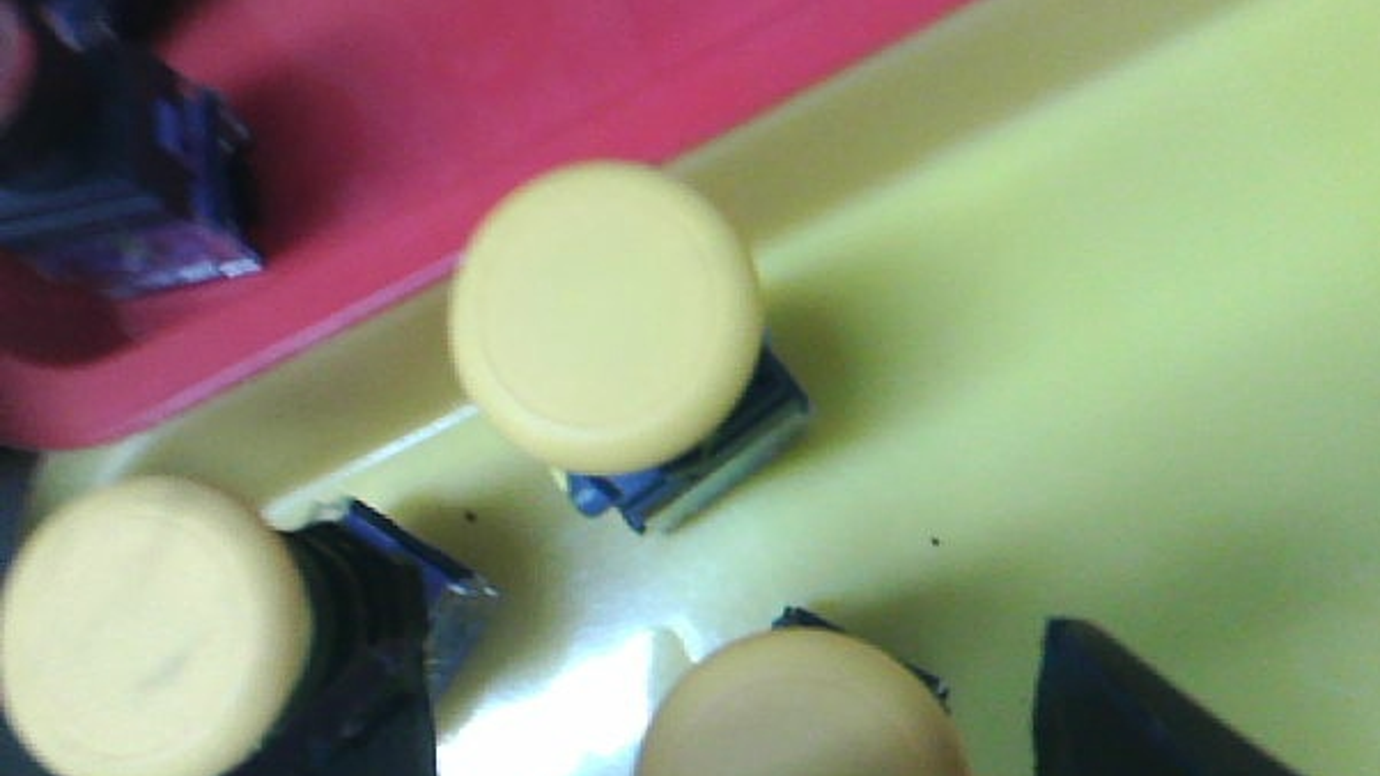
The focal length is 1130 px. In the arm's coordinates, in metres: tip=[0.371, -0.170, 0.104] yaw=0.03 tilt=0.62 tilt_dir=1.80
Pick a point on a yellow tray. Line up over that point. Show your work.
Yellow tray: at (1114, 262)
Where the gripper would land: (770, 718)
Offset right in the image ≈ 0.056 m
Offset up in the image ≈ 0.079 m
Image right, in the arm's axes = (cos(yaw), sin(yaw)) = (cos(0.03), sin(0.03)) = (1.000, 0.030)
Image up, in the arm's axes = (-sin(yaw), cos(yaw)) = (-0.030, 1.000)
Move = offset right * image right + offset up * image up = 0.056 * (1.000, 0.030) + 0.079 * (-0.030, 1.000) = (0.054, 0.081) m
Target = tip + move = (0.371, -0.170) + (0.054, 0.081) = (0.425, -0.089) m
Distance to move = sqrt(0.054^2 + 0.081^2) = 0.097 m
Already lined up (within 0.02 m)? 0.097 >= 0.02, so no
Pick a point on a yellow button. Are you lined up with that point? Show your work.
Yellow button: at (605, 304)
Where the gripper would land: (770, 718)
Offset right in the image ≈ -0.019 m
Offset up in the image ≈ 0.049 m
Image right, in the arm's axes = (cos(yaw), sin(yaw)) = (cos(0.03), sin(0.03)) = (1.000, 0.030)
Image up, in the arm's axes = (-sin(yaw), cos(yaw)) = (-0.030, 1.000)
Move = offset right * image right + offset up * image up = -0.019 * (1.000, 0.030) + 0.049 * (-0.030, 1.000) = (-0.020, 0.048) m
Target = tip + move = (0.371, -0.170) + (-0.020, 0.048) = (0.351, -0.122) m
Distance to move = sqrt((-0.020)^2 + 0.048^2) = 0.052 m
Lined up (within 0.02 m)? 0.052 >= 0.02, so no
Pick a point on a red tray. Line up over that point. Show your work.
Red tray: at (501, 33)
Where the gripper would land: (770, 718)
Offset right in the image ≈ -0.059 m
Offset up in the image ≈ 0.133 m
Image right, in the arm's axes = (cos(yaw), sin(yaw)) = (cos(0.03), sin(0.03)) = (1.000, 0.030)
Image up, in the arm's axes = (-sin(yaw), cos(yaw)) = (-0.030, 1.000)
Move = offset right * image right + offset up * image up = -0.059 * (1.000, 0.030) + 0.133 * (-0.030, 1.000) = (-0.063, 0.131) m
Target = tip + move = (0.371, -0.170) + (-0.063, 0.131) = (0.308, -0.039) m
Distance to move = sqrt((-0.063)^2 + 0.131^2) = 0.145 m
Already lined up (within 0.02 m)? 0.145 >= 0.02, so no
